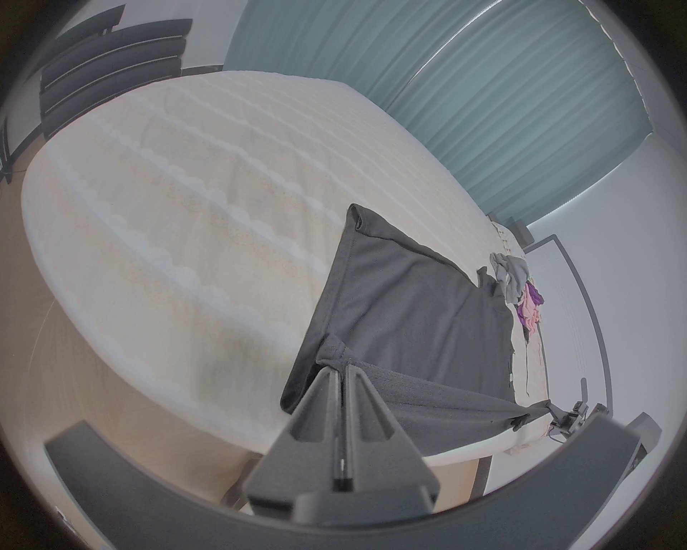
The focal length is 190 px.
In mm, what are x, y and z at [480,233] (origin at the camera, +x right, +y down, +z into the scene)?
(628, -191, 716)

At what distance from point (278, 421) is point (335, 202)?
248mm

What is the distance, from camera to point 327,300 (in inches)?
6.82

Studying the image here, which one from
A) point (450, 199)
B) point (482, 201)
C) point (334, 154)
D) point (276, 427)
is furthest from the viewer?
point (482, 201)

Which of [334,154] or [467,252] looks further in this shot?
[467,252]

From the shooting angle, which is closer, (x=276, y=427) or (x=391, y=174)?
(x=276, y=427)

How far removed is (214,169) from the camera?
0.158m

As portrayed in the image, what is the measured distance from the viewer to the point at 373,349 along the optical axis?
17.3 cm

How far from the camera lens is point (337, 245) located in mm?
211

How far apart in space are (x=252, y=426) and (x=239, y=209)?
0.186 meters

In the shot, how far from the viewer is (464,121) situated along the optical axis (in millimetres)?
1014

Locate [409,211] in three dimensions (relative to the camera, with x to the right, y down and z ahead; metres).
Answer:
(0.138, -0.130, 0.357)

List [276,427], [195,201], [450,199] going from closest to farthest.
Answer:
1. [276,427]
2. [195,201]
3. [450,199]

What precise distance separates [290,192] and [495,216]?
6.825 ft

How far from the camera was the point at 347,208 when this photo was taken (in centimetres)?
25.1

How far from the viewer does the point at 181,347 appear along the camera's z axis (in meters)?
0.097

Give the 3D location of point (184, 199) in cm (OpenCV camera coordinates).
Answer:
(-14.4, -6.9, 13.0)

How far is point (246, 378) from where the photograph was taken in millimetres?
113

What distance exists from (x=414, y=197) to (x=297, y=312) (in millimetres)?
399

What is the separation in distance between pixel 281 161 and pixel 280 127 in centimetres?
10.8

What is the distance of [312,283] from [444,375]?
0.695 feet

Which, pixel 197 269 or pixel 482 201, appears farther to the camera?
pixel 482 201

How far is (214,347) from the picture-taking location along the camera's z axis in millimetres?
109
